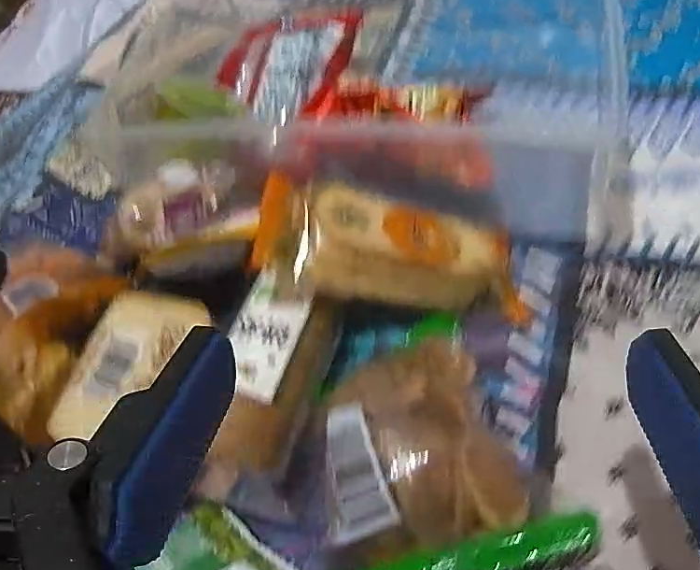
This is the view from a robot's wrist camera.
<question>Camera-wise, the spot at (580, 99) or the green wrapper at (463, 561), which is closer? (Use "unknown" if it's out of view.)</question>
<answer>the green wrapper at (463, 561)</answer>
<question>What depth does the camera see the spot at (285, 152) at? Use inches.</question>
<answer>9.1 in</answer>
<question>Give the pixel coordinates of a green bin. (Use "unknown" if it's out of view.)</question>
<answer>unknown</answer>
